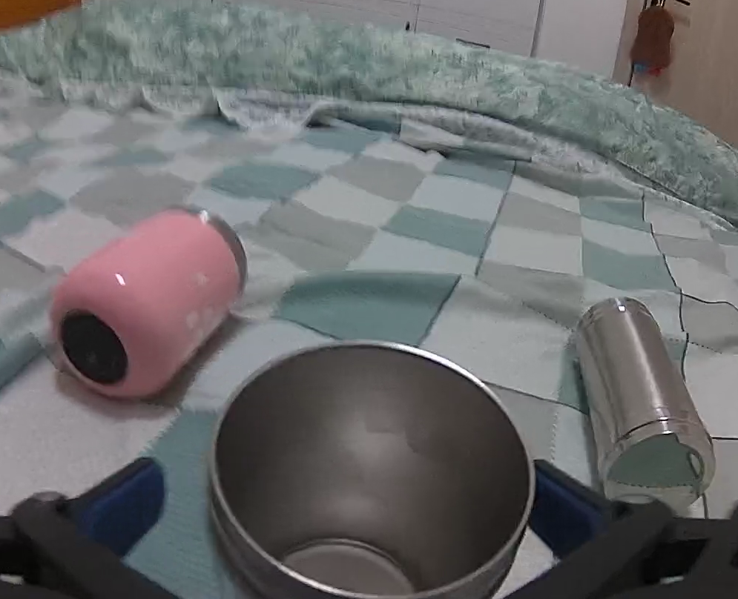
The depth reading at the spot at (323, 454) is 145 millimeters.
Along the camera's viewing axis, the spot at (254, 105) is 853 millimeters out.
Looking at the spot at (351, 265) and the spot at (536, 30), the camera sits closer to the spot at (351, 265).
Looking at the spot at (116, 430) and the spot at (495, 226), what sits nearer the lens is the spot at (116, 430).
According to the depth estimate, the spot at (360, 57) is 888 millimeters from the camera.
